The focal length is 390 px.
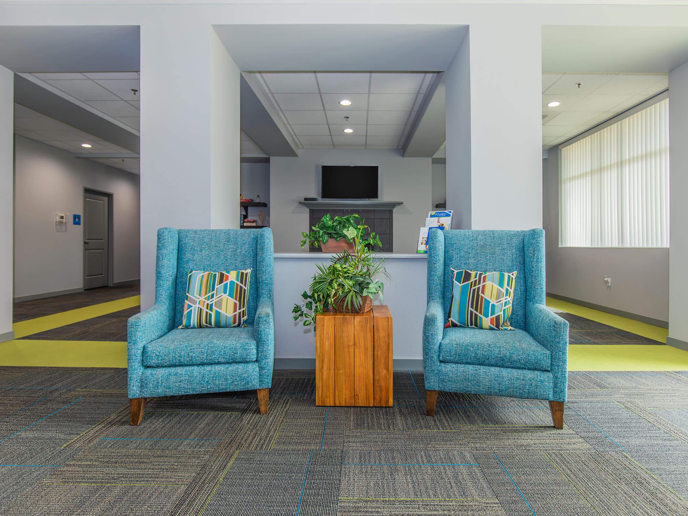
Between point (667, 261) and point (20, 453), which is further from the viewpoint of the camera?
point (667, 261)

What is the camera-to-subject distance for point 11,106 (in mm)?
3925

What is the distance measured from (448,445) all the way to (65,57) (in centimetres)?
437

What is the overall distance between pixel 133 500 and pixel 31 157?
7.42 metres

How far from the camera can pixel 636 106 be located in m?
4.88

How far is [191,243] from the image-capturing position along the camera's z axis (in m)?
2.56

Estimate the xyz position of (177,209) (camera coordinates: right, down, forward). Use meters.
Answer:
(-1.28, -0.37, 3.03)

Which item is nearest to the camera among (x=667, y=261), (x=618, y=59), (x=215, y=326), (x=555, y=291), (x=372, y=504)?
(x=372, y=504)

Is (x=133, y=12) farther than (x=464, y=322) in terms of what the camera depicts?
Yes

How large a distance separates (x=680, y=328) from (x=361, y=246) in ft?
10.6

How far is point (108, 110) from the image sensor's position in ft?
17.7

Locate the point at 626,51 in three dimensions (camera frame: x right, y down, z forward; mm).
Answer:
(2398, -1752, 3262)

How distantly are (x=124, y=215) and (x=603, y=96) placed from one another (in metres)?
9.46

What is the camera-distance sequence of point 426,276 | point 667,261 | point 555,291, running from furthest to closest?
1. point 555,291
2. point 667,261
3. point 426,276

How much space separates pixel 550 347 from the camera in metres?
1.93

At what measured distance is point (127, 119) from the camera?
5817 mm

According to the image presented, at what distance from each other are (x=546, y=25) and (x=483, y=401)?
2790 mm

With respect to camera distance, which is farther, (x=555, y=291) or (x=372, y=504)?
(x=555, y=291)

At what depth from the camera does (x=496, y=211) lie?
2.94 metres

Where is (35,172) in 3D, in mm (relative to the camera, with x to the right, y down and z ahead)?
(-5306, -1470, 6826)

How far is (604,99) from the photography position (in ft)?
15.5

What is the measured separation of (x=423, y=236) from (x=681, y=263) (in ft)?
8.06

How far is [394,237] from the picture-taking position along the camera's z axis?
24.4 feet
